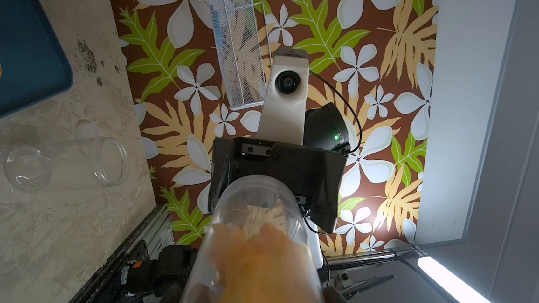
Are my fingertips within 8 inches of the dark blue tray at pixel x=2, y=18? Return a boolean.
false
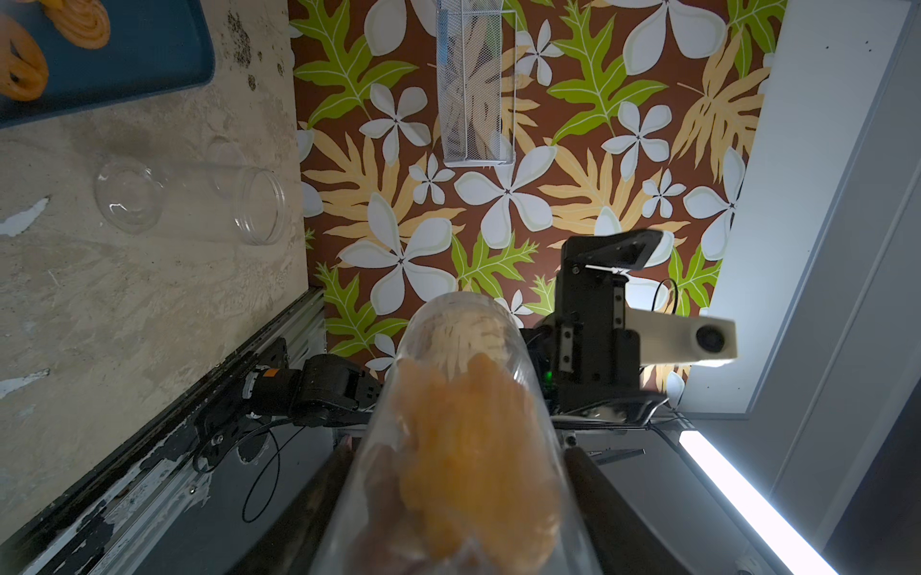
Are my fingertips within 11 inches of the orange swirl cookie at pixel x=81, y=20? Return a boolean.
false
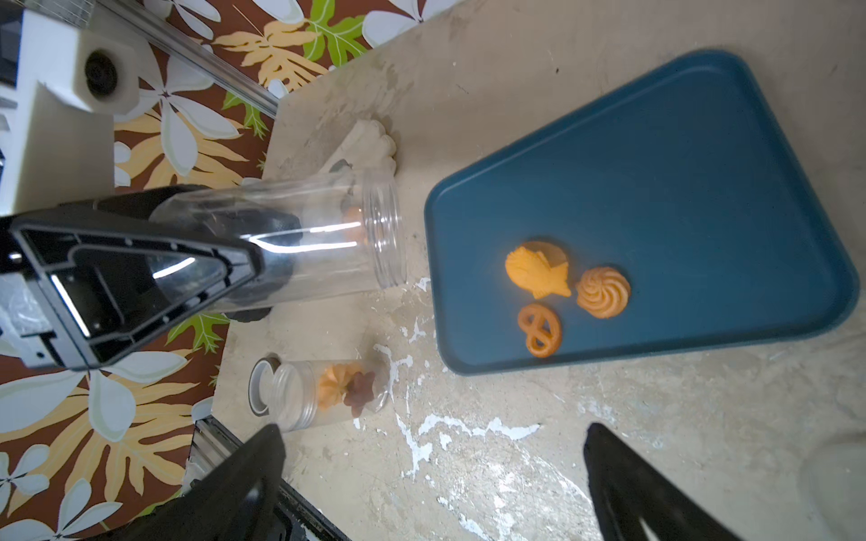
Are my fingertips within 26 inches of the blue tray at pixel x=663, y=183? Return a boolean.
true
